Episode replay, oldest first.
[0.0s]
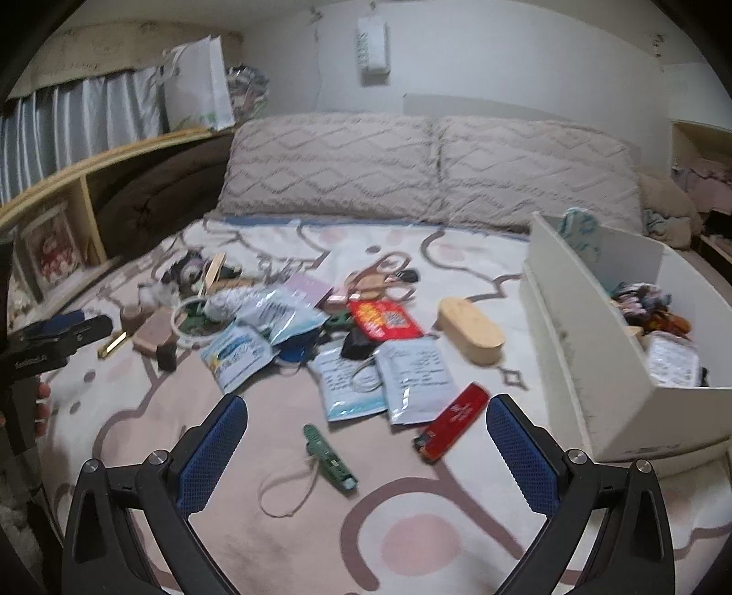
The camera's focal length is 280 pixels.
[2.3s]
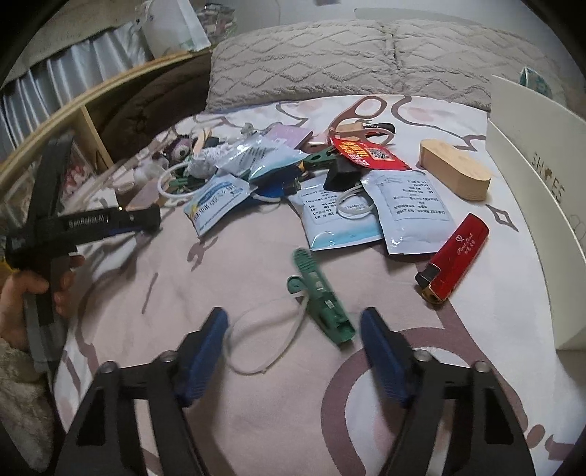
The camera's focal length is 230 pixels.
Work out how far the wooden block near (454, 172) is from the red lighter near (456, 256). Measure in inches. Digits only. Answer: 3.7
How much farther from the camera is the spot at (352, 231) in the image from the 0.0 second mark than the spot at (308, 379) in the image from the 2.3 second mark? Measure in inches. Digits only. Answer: 16.4
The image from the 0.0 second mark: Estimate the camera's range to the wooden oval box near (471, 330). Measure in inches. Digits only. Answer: 10.5
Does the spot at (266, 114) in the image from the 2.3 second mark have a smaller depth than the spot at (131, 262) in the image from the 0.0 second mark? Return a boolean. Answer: true
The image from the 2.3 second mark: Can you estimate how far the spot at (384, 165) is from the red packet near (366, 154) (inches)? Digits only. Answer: 0.8
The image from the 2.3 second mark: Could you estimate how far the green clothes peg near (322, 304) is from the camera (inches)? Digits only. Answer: 4.3
